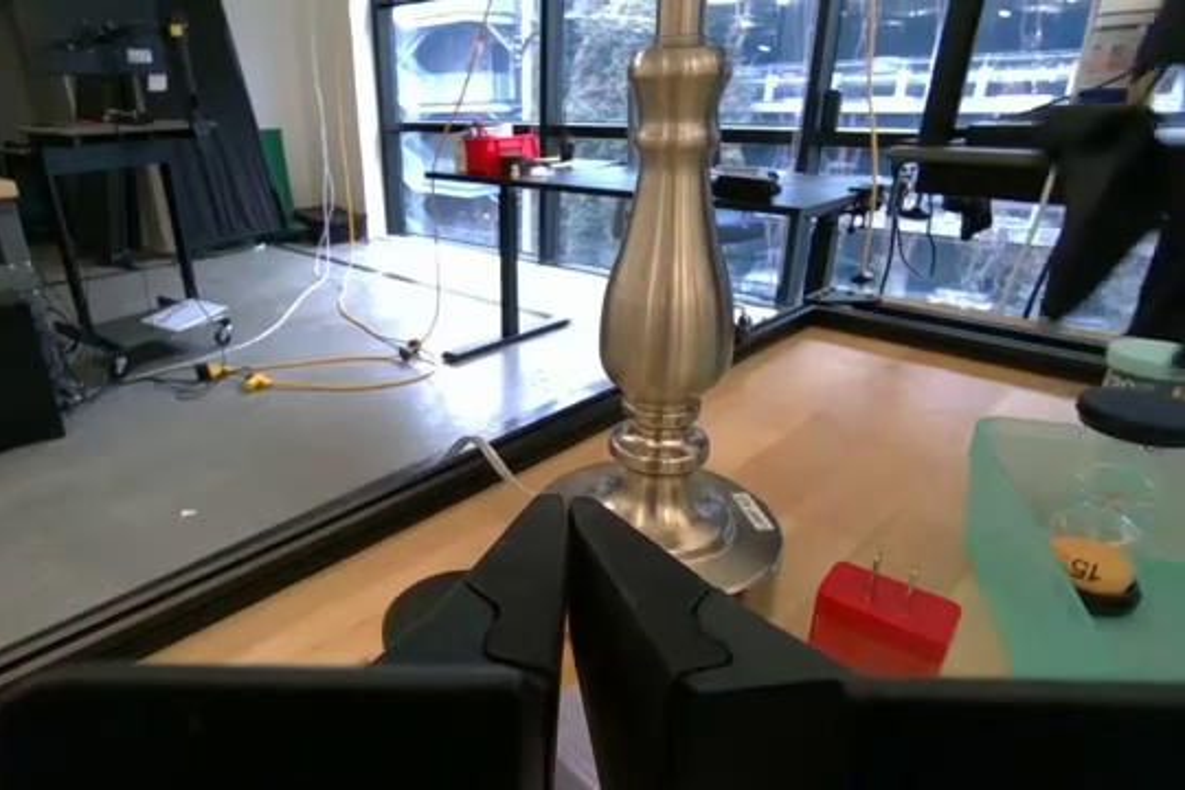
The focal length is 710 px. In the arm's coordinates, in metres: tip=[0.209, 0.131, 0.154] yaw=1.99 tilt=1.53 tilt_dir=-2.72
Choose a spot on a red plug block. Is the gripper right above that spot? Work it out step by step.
Red plug block: pixel (885, 624)
Spot straight below the gripper: below the image
Error right in the image ≈ 0.136 m
Error up in the image ≈ 0.118 m
Image right, in the arm's axes = (cos(yaw), sin(yaw)) = (cos(1.99), sin(1.99)) = (-0.407, 0.913)
Image up, in the arm's axes = (-sin(yaw), cos(yaw)) = (-0.913, -0.407)
Move = error right * image right + error up * image up = 0.136 * (-0.407, 0.913) + 0.118 * (-0.913, -0.407) = (-0.163, 0.076) m
Target = tip + move = (0.209, 0.131) + (-0.163, 0.076) = (0.046, 0.207) m
Distance to move = sqrt((-0.163)^2 + 0.076^2) = 0.180 m
Lined up (within 0.02 m)? 0.180 >= 0.02, so no
